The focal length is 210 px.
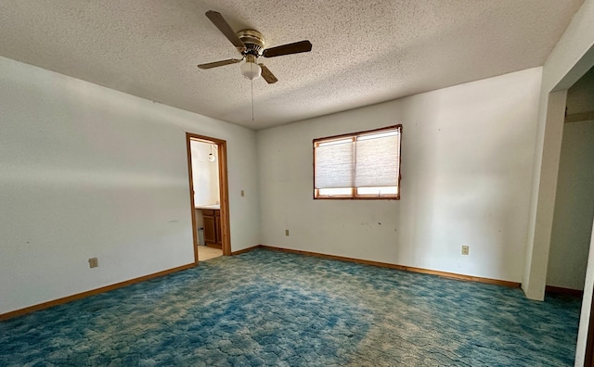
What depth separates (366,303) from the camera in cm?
218

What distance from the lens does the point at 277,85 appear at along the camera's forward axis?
2.53 m

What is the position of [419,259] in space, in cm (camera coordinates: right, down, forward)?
(169, 106, 293)

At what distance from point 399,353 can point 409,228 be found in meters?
1.80

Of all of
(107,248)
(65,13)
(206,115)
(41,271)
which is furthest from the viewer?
(206,115)

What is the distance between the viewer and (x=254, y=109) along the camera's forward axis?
3.32 m

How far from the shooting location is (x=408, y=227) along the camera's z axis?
9.79 ft

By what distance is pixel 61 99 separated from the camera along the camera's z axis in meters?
2.28

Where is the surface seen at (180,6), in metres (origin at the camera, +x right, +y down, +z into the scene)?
(-0.77, -1.18, 1.41)

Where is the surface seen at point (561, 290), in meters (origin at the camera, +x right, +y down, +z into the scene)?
(2.84, 1.15, 2.28)

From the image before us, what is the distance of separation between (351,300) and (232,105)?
298cm

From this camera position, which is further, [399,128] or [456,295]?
[399,128]

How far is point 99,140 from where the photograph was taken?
8.32 ft

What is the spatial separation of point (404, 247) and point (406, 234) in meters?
0.19

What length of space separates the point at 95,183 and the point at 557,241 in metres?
5.25

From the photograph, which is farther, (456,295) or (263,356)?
(456,295)

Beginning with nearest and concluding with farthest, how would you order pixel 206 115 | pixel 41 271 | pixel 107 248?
pixel 41 271, pixel 107 248, pixel 206 115

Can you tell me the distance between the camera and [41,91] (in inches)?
85.2

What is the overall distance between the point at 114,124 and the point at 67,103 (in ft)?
1.41

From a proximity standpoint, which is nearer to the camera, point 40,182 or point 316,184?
point 40,182

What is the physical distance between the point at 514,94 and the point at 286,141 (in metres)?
3.18

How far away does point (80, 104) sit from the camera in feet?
7.86

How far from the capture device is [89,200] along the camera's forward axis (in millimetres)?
2455
